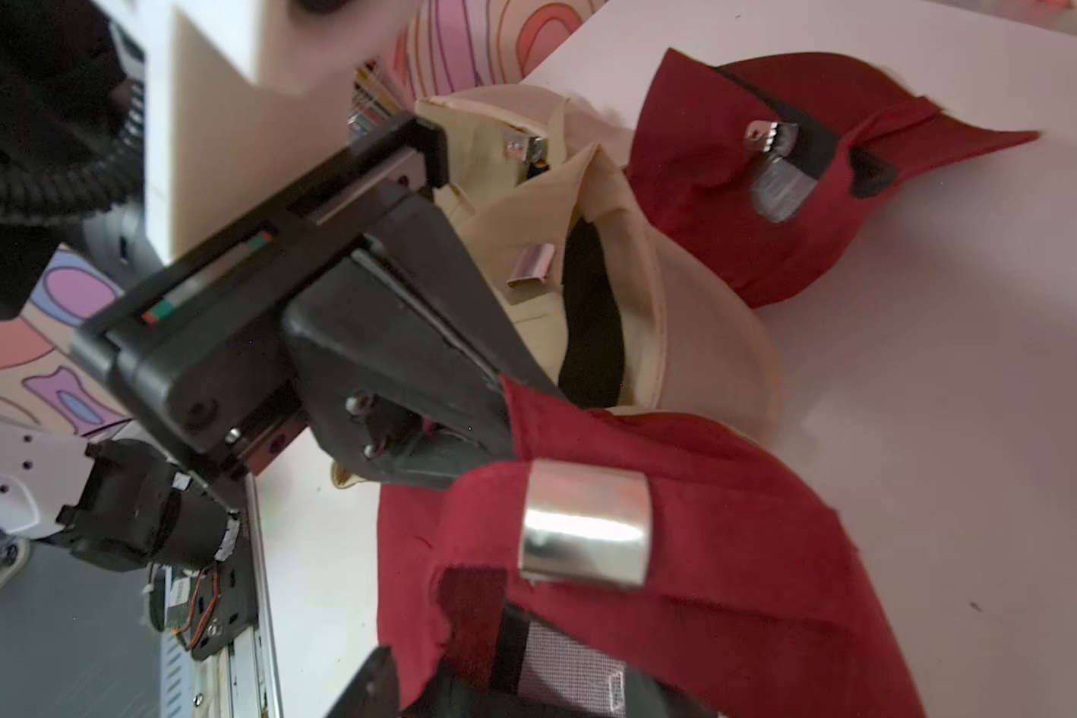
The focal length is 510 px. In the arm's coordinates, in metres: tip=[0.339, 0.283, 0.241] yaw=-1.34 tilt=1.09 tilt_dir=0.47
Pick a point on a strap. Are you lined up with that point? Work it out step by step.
Strap: pixel (547, 431)
Where the gripper would land, going straight down: (697, 712)
Offset right in the image ≈ 0.013 m, ignoring height (the point only appears left of the landing spot because of the viewpoint)
Offset up in the image ≈ 0.037 m
Image right, in the arm's axes = (cos(yaw), sin(yaw)) = (cos(-1.34), sin(-1.34)) = (0.229, -0.973)
Image up, in the arm's axes = (-sin(yaw), cos(yaw)) = (0.973, 0.229)
Move = offset right × image right + offset up × image up = 0.013 × (0.229, -0.973) + 0.037 × (0.973, 0.229) = (0.039, -0.004) m
New position = tip + move = (0.339, 0.283) + (0.039, -0.004) = (0.378, 0.279) m
Distance to move = √(0.039² + (-0.004)²) = 0.039 m
Lined up (within 0.02 m)? 0.039 ≥ 0.02, so no
